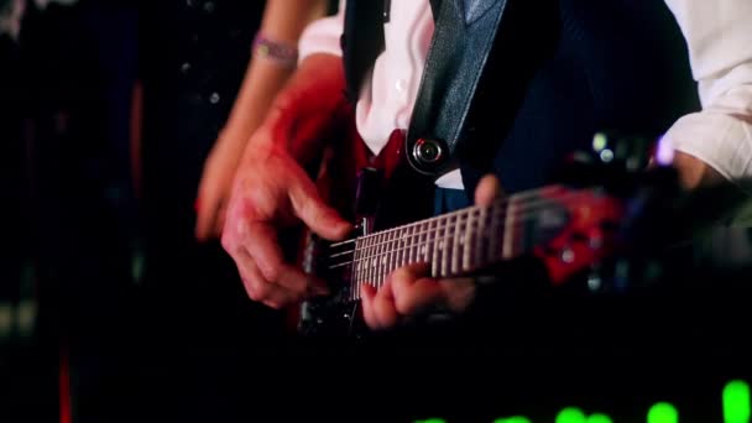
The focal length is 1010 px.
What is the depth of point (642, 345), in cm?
125.8
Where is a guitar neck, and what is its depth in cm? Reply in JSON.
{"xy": [455, 240], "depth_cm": 101.4}
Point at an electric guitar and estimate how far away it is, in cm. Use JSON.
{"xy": [440, 236], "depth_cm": 103.7}
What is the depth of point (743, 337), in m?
1.264
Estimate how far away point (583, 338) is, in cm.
123.7
